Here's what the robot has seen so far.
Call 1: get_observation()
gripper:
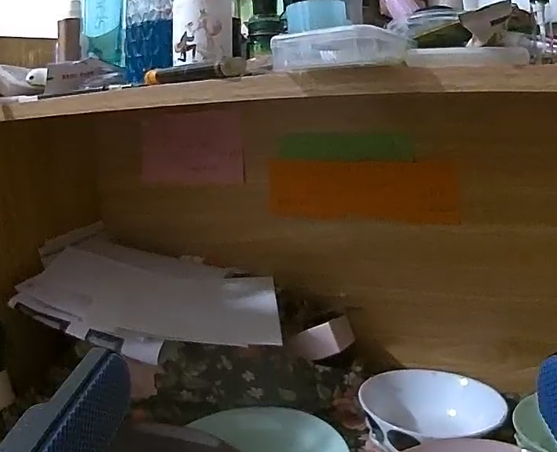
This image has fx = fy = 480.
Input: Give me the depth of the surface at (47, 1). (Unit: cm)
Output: 62.3 centimetres.
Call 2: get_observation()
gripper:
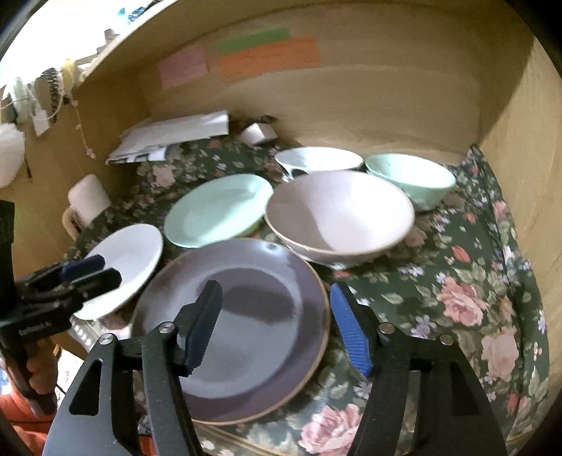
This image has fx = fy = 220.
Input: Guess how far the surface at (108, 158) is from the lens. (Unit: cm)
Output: 37.2 centimetres.
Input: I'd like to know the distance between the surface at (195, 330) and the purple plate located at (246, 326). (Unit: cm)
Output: 11.7 centimetres.
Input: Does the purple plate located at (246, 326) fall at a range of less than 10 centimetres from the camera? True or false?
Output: False.
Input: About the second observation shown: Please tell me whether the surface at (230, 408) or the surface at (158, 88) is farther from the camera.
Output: The surface at (158, 88).
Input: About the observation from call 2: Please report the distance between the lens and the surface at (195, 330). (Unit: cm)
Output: 7.3 centimetres.
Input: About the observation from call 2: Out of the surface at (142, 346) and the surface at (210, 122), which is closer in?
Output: The surface at (142, 346).
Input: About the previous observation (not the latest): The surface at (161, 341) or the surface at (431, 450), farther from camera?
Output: The surface at (161, 341).
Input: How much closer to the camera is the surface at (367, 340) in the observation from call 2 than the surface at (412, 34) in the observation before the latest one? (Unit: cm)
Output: 18.9 centimetres.
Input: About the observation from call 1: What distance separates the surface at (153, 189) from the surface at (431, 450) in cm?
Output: 44.6 centimetres.
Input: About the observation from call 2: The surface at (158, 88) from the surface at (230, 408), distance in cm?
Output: 64.0 centimetres.
